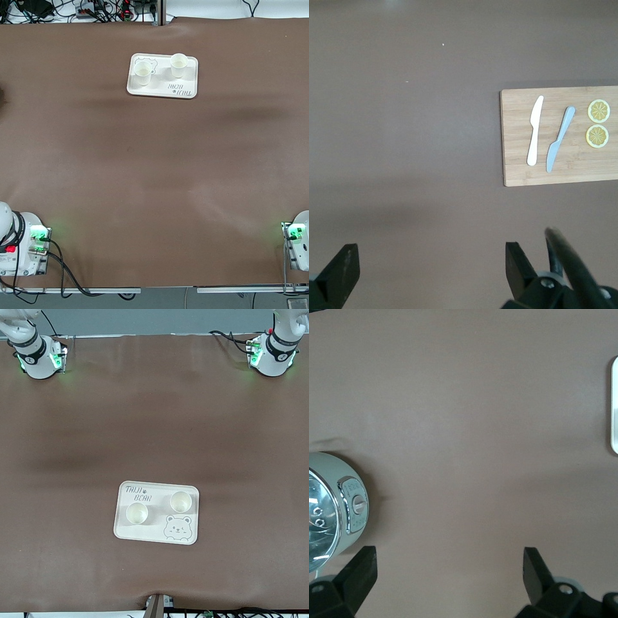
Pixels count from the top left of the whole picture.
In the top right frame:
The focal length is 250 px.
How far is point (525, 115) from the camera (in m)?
0.61
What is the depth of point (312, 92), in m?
0.59
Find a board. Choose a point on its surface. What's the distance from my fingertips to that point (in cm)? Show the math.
Where the fingertips would meet: pixel (432, 245), depth ≈ 16.4 cm
Board: pixel (566, 135), depth ≈ 62.1 cm
Forward = object depth − fingertip depth = 62.1 − 16.4 = 45.7 cm
Right of the fingertips ≈ 30.6 cm
Down from the fingertips ≈ -11.0 cm
Distance = √(forward² + right² + down²) = √(45.7² + 30.6² + (-11.0)²) = 56.1 cm
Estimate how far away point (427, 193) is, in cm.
61.8
